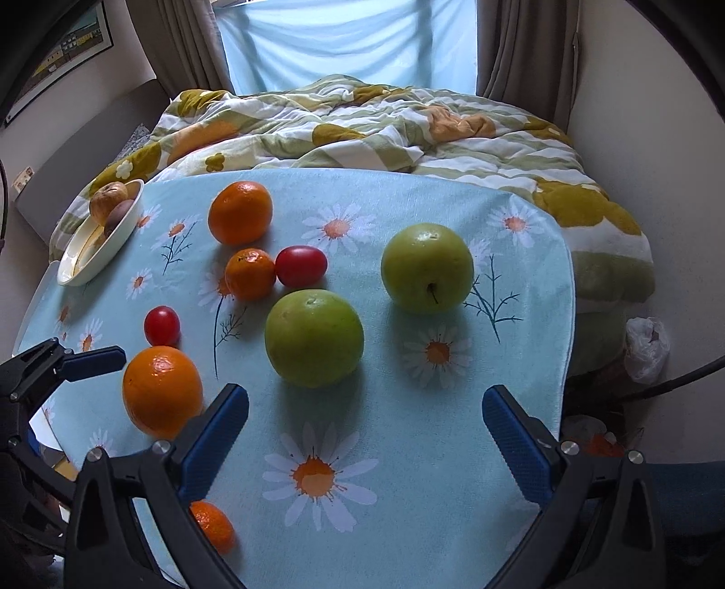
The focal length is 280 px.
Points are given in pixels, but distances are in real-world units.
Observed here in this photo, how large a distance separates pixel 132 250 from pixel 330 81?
1109 millimetres

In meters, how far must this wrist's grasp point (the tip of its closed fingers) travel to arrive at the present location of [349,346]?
0.020

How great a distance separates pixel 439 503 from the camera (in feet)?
0.379

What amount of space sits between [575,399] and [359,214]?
0.669m

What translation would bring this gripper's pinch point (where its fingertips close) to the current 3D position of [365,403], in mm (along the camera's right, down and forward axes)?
(0, 16, 19)

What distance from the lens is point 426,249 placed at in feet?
0.458

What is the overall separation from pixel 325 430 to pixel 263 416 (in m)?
0.038

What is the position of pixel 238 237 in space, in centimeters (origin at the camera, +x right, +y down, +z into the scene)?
(-9.9, -5.7, 20.0)

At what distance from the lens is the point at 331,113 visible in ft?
2.658

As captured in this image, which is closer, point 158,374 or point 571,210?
point 158,374

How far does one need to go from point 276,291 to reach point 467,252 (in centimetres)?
13.1

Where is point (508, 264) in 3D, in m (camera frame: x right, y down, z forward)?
(0.109, -0.033, 0.186)

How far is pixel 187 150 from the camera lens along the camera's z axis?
2.227 ft

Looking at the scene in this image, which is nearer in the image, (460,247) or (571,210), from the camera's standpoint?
(460,247)

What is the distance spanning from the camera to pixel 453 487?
119 millimetres

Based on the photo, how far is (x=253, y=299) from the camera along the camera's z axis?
0.592 ft

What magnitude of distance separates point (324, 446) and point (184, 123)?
123.6 centimetres

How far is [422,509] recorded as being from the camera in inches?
4.52

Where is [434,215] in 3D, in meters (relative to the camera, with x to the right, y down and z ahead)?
(0.059, -0.078, 0.218)

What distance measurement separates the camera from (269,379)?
160 millimetres

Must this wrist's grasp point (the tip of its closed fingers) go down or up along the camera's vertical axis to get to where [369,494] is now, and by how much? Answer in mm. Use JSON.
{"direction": "down", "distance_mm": 61}

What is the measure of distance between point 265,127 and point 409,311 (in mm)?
879

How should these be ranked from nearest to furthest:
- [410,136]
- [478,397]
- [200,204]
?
1. [478,397]
2. [200,204]
3. [410,136]

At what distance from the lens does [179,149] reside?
665mm

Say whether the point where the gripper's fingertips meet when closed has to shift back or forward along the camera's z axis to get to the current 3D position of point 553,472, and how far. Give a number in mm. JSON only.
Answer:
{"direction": "back", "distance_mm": 75}

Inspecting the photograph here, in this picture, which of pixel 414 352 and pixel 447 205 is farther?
pixel 447 205

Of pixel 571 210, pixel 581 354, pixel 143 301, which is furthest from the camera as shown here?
pixel 581 354
